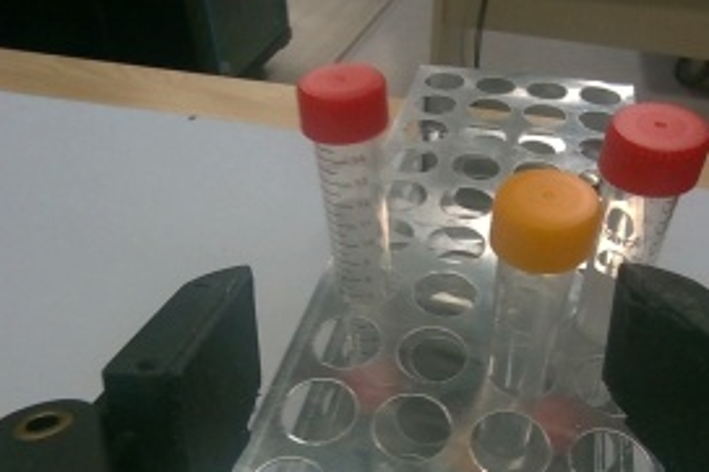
Query: Which is more close to camera, the cap near column 342, row 89 or the orange-capped tube near column 546, row 225?
Options: the orange-capped tube | the cap
Result: the orange-capped tube
Query: How far should the jaws open to grab the cap near column 342, row 89?
Result: 0.8 inches.
Query: Based on this photo, what's the distance between the orange-capped tube near column 546, row 225 and the cap near column 342, row 89?
Options: 0.9 inches | 1.4 inches | 3.5 inches | 2.2 inches
Result: 2.2 inches
